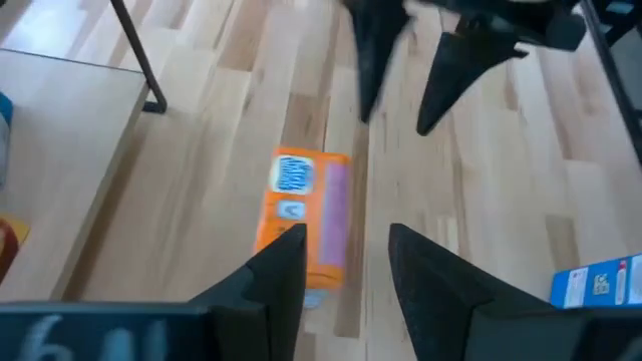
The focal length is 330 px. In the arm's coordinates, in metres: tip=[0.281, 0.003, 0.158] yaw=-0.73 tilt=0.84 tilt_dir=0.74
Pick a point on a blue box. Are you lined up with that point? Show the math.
Blue box: at (603, 284)
Where the gripper would land if lowered vertically: (313, 307)
Error right in the picture ≈ 0.211 m
Error up in the picture ≈ 0.012 m
Picture right, in the arm's axes = (cos(yaw), sin(yaw)) = (cos(-0.73), sin(-0.73)) = (0.745, -0.667)
Picture up, in the arm's axes = (-sin(yaw), cos(yaw)) = (0.667, 0.745)
Move = error right × picture right + error up × picture up = 0.211 × (0.745, -0.667) + 0.012 × (0.667, 0.745) = (0.165, -0.132) m
Goal = tip + move = (0.281, 0.003) + (0.165, -0.132) = (0.446, -0.129) m
Length of the move = √(0.165² + (-0.132)²) = 0.211 m
Lined up (within 0.02 m)? 0.211 ≥ 0.02, so no
